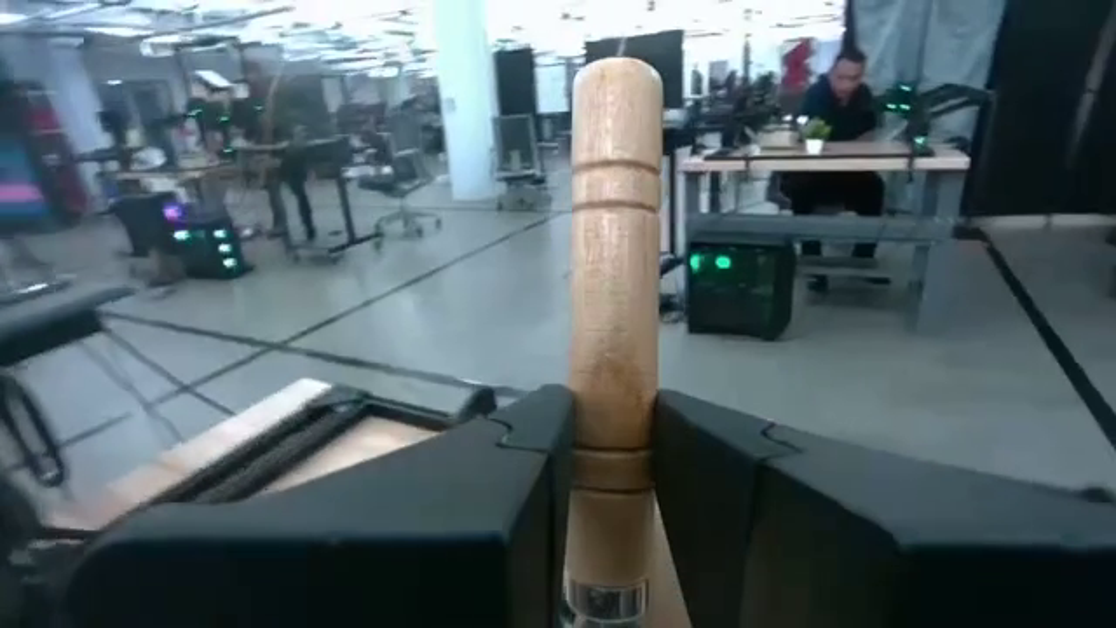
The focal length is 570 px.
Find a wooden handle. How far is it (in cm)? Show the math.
Pixel: (618, 86)
Edges: (611, 588), (618, 58)
Size in pixels = sqrt((618 - 611)^2 + (588 - 58)^2) = 530 px
Physical size ≈ 9.8 cm
Depth = focal length * physical size / size in pixels = 570 * 9.8 / 530 = 10.5 cm
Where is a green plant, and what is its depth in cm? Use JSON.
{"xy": [815, 129], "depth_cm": 287.1}
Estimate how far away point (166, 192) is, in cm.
463.3
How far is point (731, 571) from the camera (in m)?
0.070
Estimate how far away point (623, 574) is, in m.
0.102
